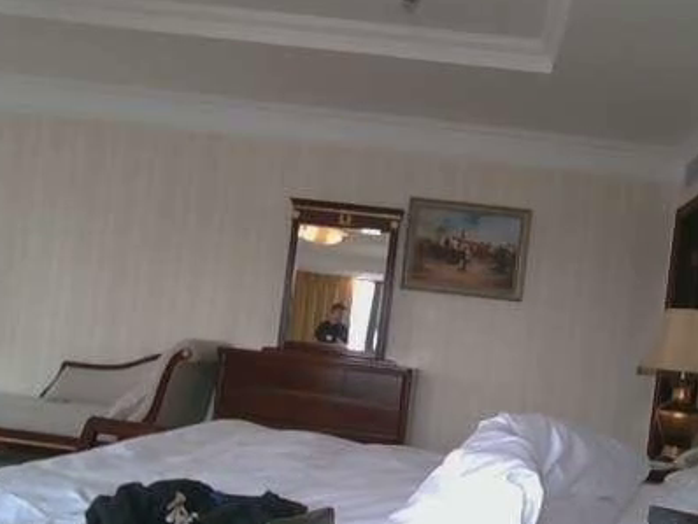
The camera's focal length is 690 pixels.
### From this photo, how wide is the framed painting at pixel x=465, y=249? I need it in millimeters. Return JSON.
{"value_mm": 763}

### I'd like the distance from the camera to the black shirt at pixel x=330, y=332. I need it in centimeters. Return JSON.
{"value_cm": 443.7}

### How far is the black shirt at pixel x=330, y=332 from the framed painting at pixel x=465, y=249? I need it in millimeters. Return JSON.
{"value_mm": 1012}

